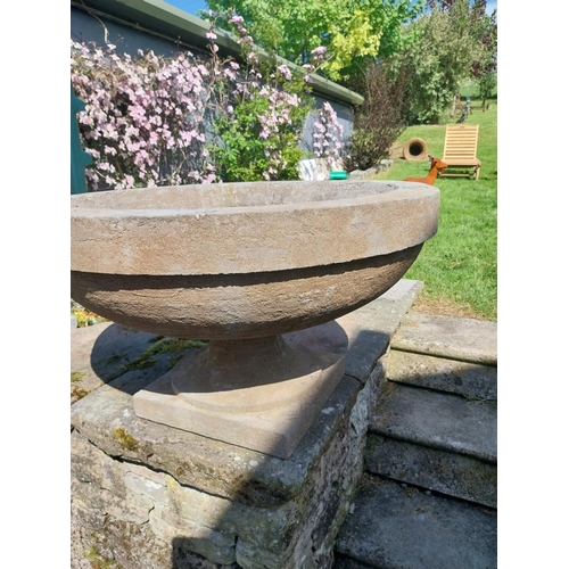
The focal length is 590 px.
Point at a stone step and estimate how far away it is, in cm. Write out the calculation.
Position in the image: (436, 421)
Edge pixels: (374, 405), (495, 435)
Size in the image = √((495 − 374)² + (435 − 405)²) = 125 px
Real size ≈ 35.1 cm
Depth = focal length × real size ÷ size in the image = 590 × 35.1 ÷ 125 = 165.7 cm
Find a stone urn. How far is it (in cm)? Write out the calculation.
Position in the image: (245, 289)
Edge pixels: (74, 299), (433, 234)
Size in the image = √((433 − 74)² + (299 − 234)²) = 365 px
Real size ≈ 75.9 cm
Depth = focal length × real size ÷ size in the image = 590 × 75.9 ÷ 365 = 122.7 cm
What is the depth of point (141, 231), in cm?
114.7
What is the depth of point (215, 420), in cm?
138.6
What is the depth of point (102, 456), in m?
1.491
